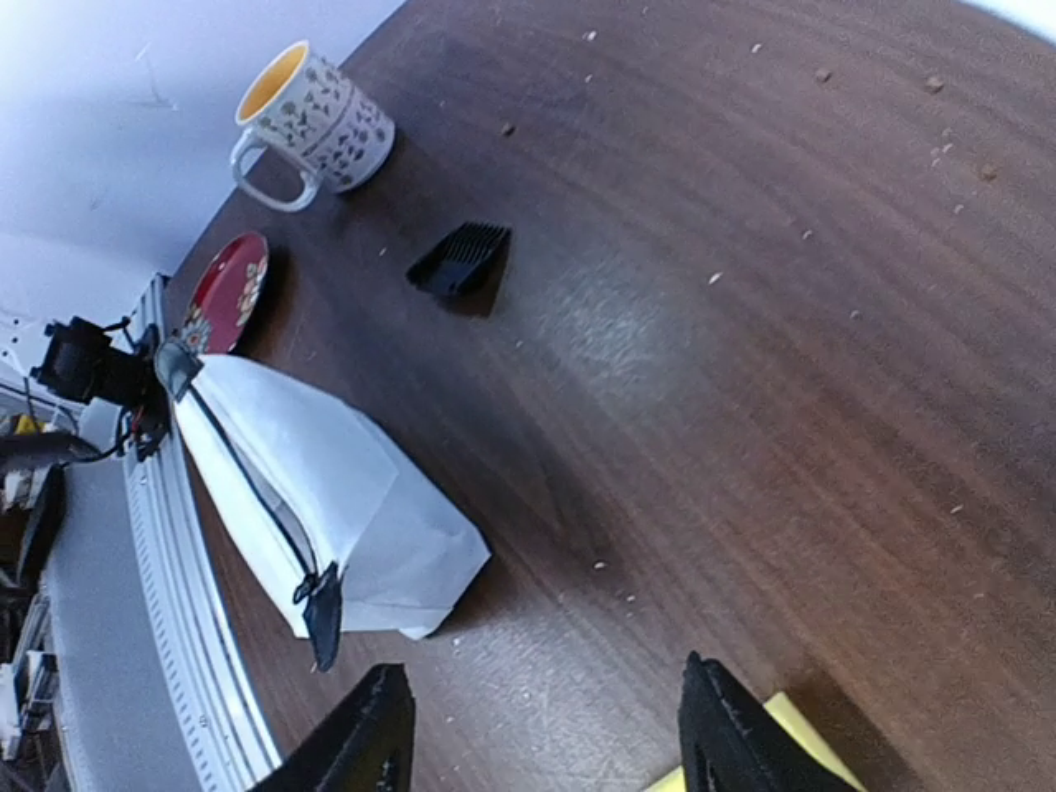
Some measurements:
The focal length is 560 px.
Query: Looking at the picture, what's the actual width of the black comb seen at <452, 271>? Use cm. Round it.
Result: That'd be about 6 cm.
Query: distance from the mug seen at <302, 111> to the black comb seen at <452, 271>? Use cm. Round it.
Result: Estimated: 19 cm.
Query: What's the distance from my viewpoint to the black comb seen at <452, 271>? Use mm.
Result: It's 344 mm away.
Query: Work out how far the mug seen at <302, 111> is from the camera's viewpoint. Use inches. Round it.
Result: It's 15 in away.
